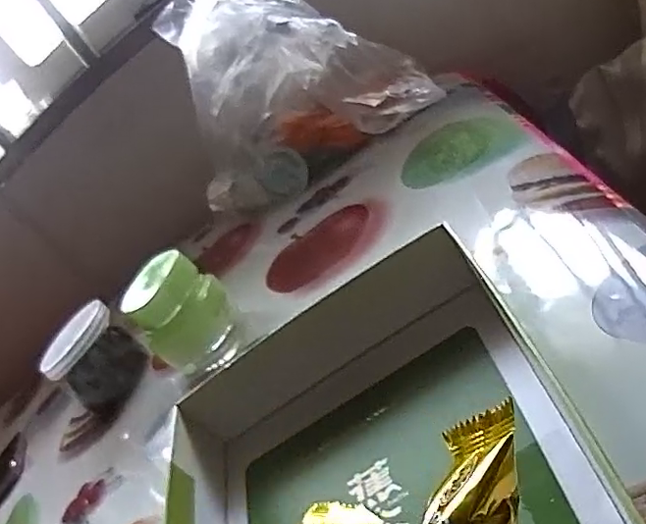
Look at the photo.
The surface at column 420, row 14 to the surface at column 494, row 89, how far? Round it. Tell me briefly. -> 11 centimeters or so.
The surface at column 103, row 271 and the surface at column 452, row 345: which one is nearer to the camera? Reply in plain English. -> The surface at column 452, row 345, by the look of it.
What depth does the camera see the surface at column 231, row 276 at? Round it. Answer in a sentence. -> The camera is 47 centimeters from the surface at column 231, row 276.
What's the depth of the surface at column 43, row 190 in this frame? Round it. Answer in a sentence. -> It's 65 centimeters away.
